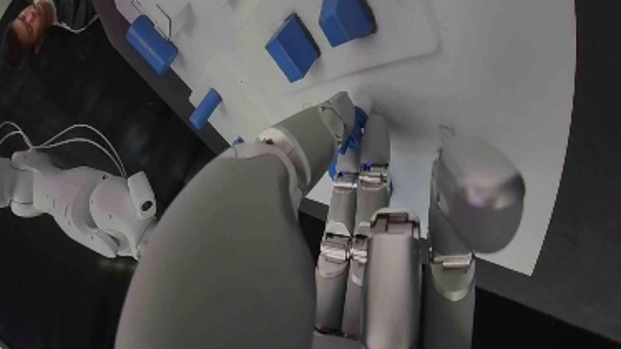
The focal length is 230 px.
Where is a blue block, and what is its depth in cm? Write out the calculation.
Position in the image: (294, 50)
Edge pixels: (279, 28), (308, 69)
Size in pixels = √((308 - 279)² + (69 - 28)²) = 50 px
Real size ≈ 2.1 cm
Depth = focal length · real size / size in pixels = 230 · 2.1 / 50 = 9.7 cm
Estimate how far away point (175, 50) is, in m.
0.22
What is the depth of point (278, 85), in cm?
15.3
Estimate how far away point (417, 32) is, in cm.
7.0
